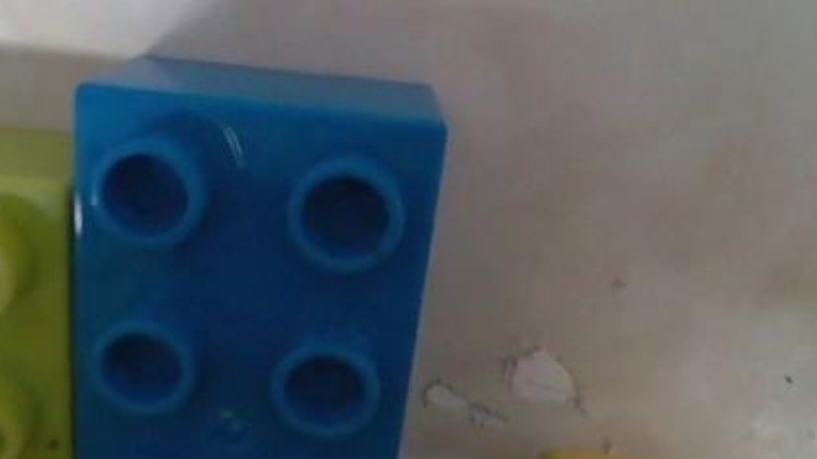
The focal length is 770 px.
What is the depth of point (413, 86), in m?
0.08
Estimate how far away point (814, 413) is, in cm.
8.9
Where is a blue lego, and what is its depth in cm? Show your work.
Location: (257, 204)
Opposite edges: (75, 357), (411, 362)
Span in the image = √((411 - 75)² + (362 - 357)²) = 336 px
Actual span ≈ 3.1 cm
Depth = focal length · actual span / span in the image = 770 · 3.1 / 336 = 7.1 cm
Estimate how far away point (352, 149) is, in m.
0.06
